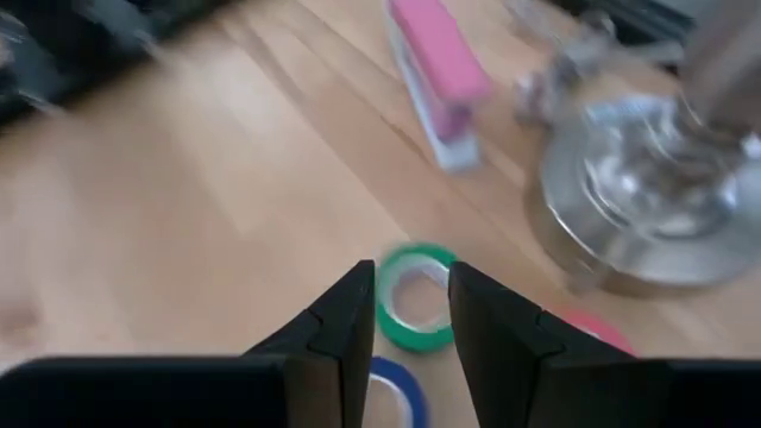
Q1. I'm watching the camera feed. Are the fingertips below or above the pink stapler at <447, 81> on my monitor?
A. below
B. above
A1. A

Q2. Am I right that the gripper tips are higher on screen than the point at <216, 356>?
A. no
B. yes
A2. B

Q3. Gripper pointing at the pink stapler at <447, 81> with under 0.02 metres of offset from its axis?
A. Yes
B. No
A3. B

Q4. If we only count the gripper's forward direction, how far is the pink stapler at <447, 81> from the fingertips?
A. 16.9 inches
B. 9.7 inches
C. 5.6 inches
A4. C

